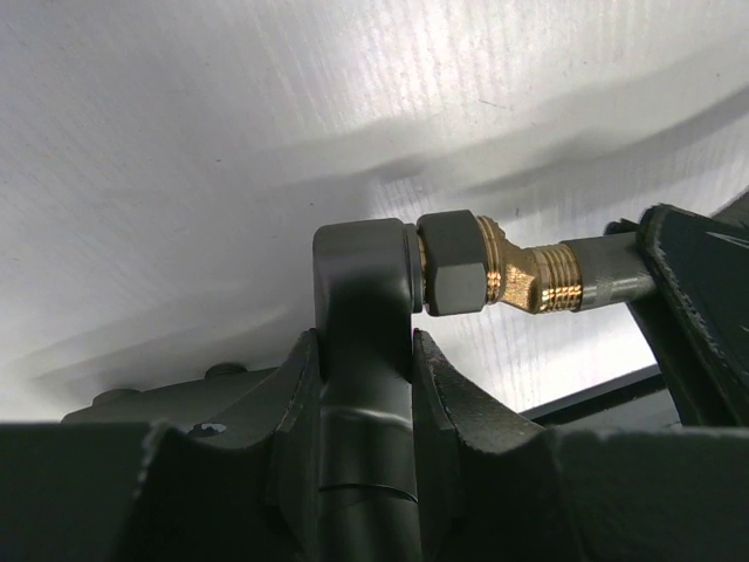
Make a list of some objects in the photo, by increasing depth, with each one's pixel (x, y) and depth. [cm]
1. black plastic part: [457, 266], 11.4 cm
2. black plastic part: [363, 272], 11.6 cm
3. black plastic part: [412, 247], 11.8 cm
4. brass pipe fitting: [545, 279], 12.4 cm

